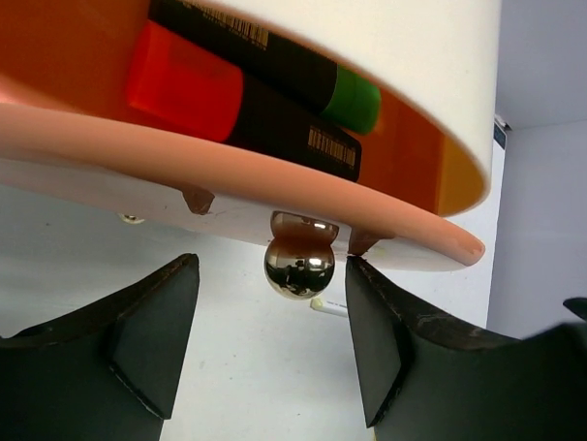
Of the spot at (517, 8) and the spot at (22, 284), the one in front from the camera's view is the spot at (22, 284).
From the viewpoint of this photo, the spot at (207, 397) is thirty-four centimetres away.
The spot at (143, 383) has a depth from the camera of nine centimetres.
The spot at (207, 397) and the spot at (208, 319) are seven centimetres apart.
